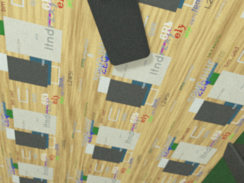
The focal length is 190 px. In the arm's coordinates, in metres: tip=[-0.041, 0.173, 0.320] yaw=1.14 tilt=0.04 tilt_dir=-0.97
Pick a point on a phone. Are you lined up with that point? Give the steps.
Phone: at (120, 29)
Spot straight below the gripper: (122, 22)
Gap right in the picture ≈ -0.002 m
Gap up in the picture ≈ -0.011 m
Picture right, in the arm's axes = (cos(yaw), sin(yaw)) = (cos(1.14), sin(1.14)) = (0.418, 0.909)
Picture up, in the arm's axes = (-sin(yaw), cos(yaw)) = (-0.909, 0.418)
Move = gap right · picture right + gap up · picture up = -0.002 · (0.418, 0.909) + (-0.011) · (-0.909, 0.418) = (0.009, -0.006) m
New position = tip + move = (-0.041, 0.173) + (0.009, -0.006) = (-0.032, 0.167) m
Length of the move = √(0.009² + (-0.006)²) = 0.011 m
Lined up (within 0.02 m)? 0.011 < 0.02, so yes
